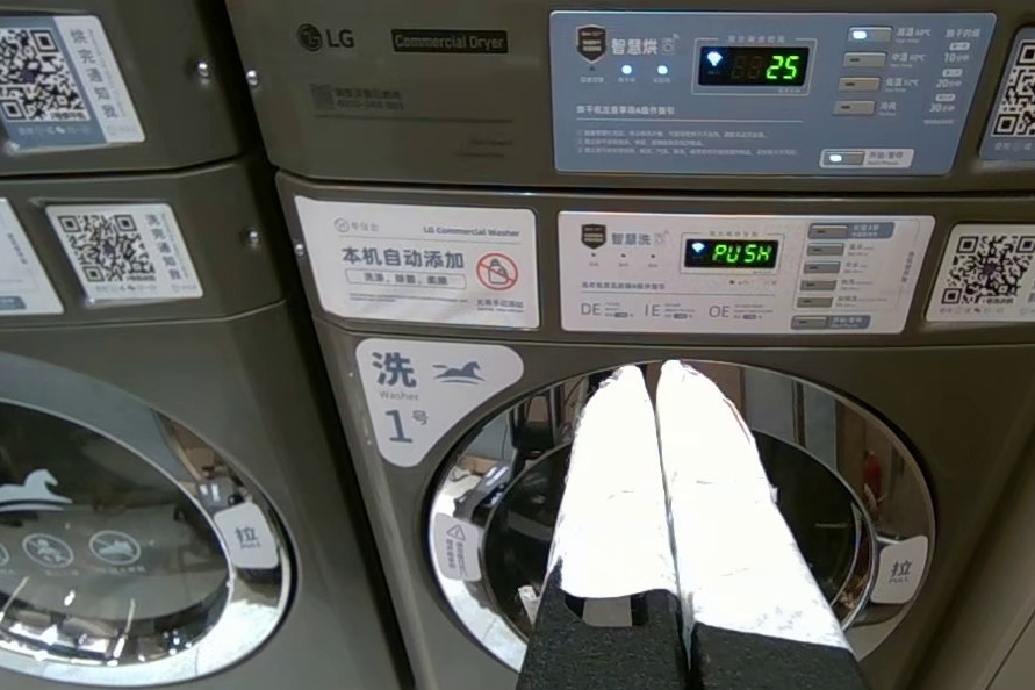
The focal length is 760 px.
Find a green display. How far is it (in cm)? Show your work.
Pixel: (740, 253)
Edge pixels: (684, 254), (777, 254)
Apparent size = 777 - 684 = 93 px
Real size ≈ 7.0 cm
Distance from the camera = focal length · real size / apparent size = 760 · 7.0 / 93 = 57.2 cm
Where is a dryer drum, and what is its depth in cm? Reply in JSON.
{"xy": [843, 472], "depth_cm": 71.4}
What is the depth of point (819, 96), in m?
0.492
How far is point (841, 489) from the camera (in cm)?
73.1
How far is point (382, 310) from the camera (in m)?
0.622
